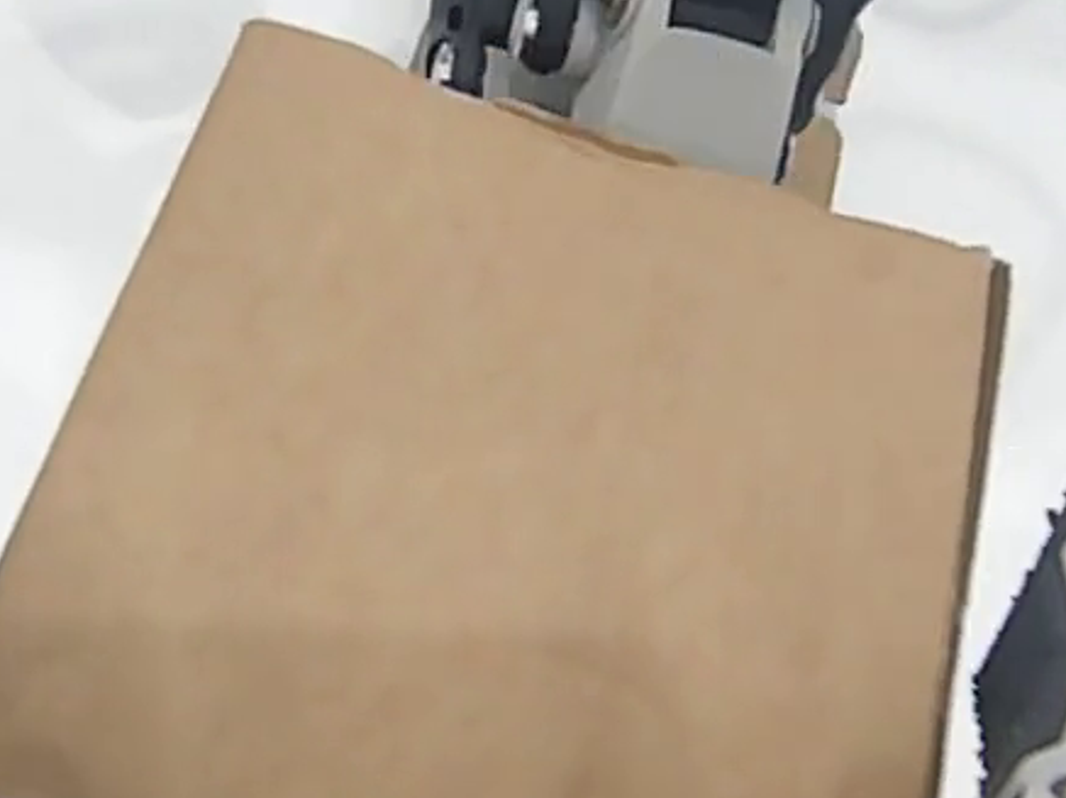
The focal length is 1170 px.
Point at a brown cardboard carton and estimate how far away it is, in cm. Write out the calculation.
Pixel: (484, 567)
Endpoints: (76, 396), (951, 681)
Span in the image = sqrt((951 - 76)**2 + (681 - 396)**2) = 920 px
Real span ~ 8.4 cm
Distance from the camera = focal length * real span / span in the image = 1170 * 8.4 / 920 = 10.7 cm
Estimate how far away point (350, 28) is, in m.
0.225
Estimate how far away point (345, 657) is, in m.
0.100
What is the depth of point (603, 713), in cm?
10.0
